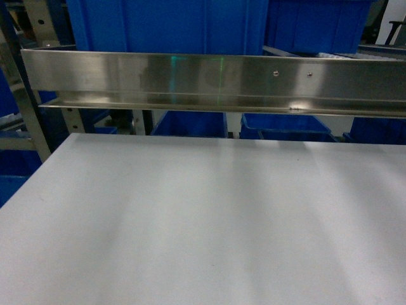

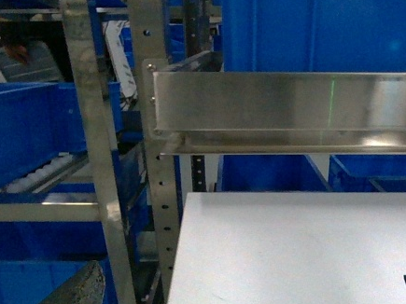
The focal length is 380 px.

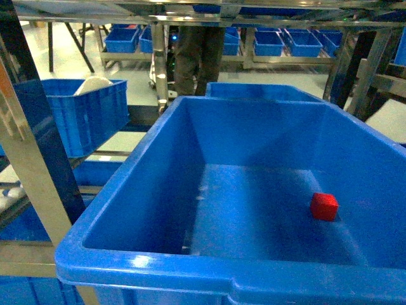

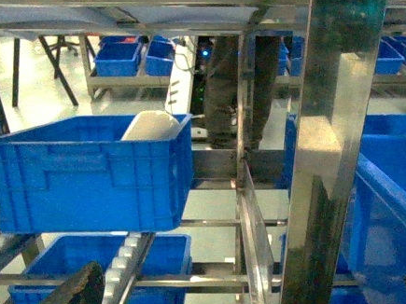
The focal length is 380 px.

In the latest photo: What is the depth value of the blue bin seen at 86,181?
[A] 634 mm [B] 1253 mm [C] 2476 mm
A
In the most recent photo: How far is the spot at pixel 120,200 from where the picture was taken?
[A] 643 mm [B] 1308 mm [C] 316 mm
A
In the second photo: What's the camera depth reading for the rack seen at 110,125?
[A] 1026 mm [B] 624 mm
B
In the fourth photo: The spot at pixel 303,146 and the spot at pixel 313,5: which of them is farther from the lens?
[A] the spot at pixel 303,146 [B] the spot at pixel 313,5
A
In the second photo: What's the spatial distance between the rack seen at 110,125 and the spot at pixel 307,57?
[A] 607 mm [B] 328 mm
B
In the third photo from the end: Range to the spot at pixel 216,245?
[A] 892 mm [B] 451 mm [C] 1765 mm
B
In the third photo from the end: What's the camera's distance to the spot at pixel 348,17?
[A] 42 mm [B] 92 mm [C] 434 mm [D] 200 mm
C
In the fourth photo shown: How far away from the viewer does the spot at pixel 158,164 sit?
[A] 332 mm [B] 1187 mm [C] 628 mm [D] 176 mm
C
